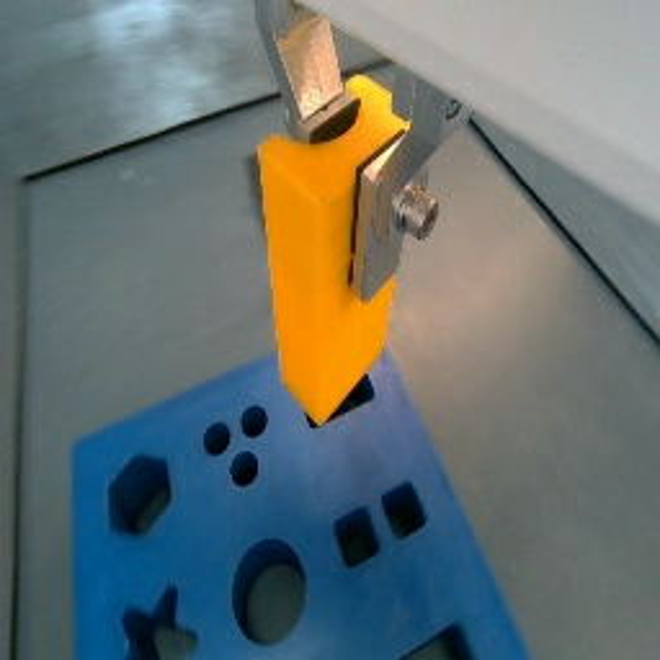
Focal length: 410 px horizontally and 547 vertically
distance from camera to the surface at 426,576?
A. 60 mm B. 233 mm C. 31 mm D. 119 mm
B

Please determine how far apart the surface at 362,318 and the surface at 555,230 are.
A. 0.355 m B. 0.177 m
A

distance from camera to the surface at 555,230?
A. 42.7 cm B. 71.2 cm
A

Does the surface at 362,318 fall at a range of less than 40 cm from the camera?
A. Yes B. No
A

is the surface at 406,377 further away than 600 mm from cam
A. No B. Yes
A

